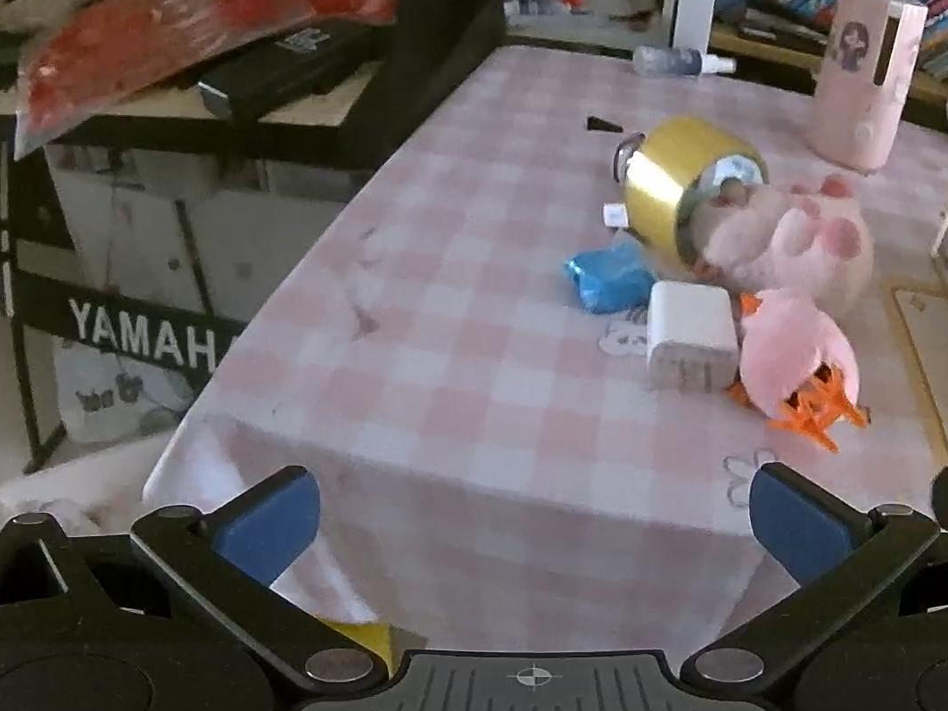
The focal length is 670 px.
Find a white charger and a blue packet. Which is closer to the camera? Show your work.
White charger: pixel (691, 333), depth ≈ 32.0 cm
Blue packet: pixel (606, 279), depth ≈ 35.9 cm
Comparison: 32.0 < 35.9
Closer to the camera: white charger
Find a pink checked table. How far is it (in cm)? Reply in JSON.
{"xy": [446, 373], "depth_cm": 32.4}
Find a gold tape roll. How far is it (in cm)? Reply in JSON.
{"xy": [682, 190], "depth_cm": 35.1}
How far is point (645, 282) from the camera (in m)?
0.37
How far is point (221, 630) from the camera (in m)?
0.06
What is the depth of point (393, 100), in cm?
54.7
